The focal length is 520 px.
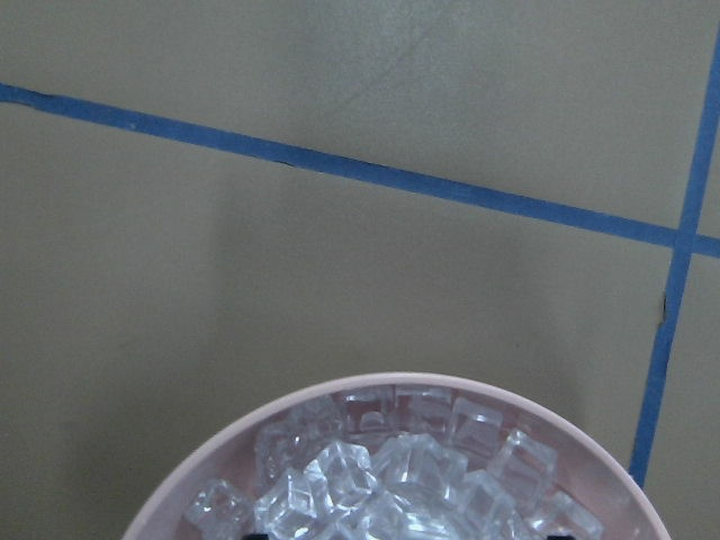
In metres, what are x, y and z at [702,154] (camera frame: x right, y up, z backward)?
(0.180, 0.060, -0.274)

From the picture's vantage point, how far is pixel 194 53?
0.26 m

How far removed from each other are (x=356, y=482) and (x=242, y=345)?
9.2cm

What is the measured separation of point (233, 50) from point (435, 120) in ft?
0.35

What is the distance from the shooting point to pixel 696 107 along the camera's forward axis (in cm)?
27.3

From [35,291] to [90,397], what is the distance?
5.9 cm

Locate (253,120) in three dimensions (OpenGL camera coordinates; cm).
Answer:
(-5.4, 7.4, -26.2)

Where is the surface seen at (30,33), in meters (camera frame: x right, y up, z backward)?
(-0.164, 0.117, -0.257)

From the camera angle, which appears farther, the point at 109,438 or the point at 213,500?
the point at 109,438

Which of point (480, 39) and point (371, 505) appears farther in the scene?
point (480, 39)

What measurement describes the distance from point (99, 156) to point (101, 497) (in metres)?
0.17

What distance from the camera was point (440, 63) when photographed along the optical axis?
267 mm

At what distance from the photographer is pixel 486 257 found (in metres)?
0.27

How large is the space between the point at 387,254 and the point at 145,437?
0.15 m

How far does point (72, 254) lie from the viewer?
258mm

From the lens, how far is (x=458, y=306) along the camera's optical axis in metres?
0.27

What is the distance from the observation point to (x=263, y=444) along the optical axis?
0.22m

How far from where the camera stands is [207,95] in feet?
0.86

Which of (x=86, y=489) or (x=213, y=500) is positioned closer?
(x=213, y=500)

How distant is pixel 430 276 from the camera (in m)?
0.27

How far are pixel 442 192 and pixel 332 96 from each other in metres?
0.07
